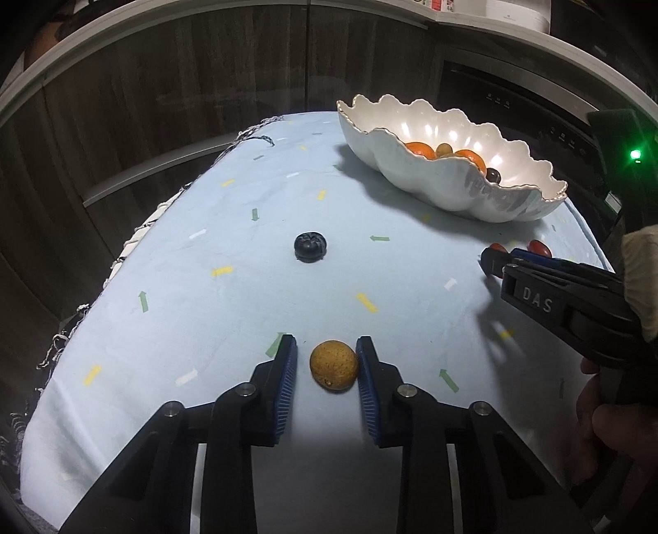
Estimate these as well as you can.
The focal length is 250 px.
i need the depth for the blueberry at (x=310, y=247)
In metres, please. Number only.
0.163
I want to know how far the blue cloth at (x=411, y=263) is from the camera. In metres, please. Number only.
0.171
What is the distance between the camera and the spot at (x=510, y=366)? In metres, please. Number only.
0.118
